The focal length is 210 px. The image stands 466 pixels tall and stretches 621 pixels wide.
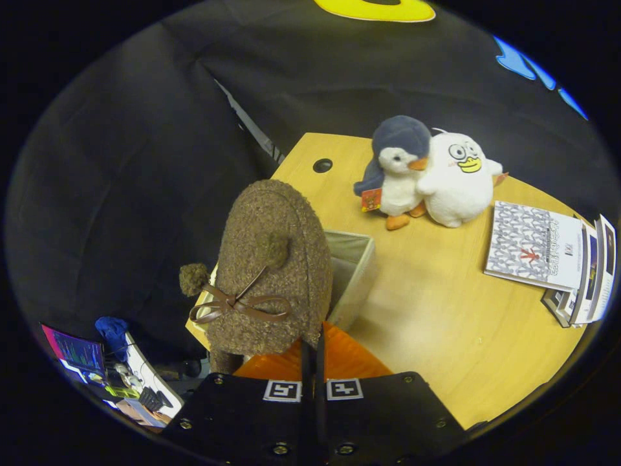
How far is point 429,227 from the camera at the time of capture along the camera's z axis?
15.22 inches

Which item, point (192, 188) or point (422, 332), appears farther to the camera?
point (192, 188)

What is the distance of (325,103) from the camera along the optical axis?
553 millimetres

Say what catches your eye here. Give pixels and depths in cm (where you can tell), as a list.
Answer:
- wooden table (443, 310): 30.8 cm
- beige fabric storage box (358, 268)
- grey penguin plush (399, 171): 29.1 cm
- white duck plush (457, 181): 27.0 cm
- screen (77, 352)
- brown fuzzy shoe (275, 272): 12.1 cm

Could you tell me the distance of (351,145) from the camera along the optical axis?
569mm

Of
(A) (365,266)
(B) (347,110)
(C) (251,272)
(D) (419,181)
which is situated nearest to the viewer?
(C) (251,272)

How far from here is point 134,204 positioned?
1.887 ft

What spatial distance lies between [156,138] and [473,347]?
1.086 m

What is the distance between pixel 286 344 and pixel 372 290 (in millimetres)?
312

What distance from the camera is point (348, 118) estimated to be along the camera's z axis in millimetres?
577

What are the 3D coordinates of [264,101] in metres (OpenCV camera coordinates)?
(-0.173, -0.562, 0.631)

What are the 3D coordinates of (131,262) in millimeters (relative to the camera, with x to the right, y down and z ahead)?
(-727, 126, 627)

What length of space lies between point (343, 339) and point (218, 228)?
94.0cm

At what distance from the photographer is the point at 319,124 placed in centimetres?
65.5

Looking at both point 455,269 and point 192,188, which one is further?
point 192,188

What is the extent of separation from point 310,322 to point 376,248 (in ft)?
1.082

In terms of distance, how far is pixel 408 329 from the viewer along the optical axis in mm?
320

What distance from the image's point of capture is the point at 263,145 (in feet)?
3.349
